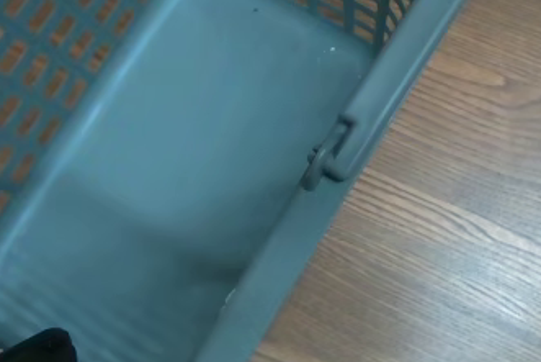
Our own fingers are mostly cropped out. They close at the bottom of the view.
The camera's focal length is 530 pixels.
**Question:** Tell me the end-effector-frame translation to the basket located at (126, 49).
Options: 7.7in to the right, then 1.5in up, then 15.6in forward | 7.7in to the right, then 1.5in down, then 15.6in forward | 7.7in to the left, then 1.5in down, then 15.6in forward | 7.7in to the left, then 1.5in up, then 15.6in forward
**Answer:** 7.7in to the left, then 1.5in down, then 15.6in forward

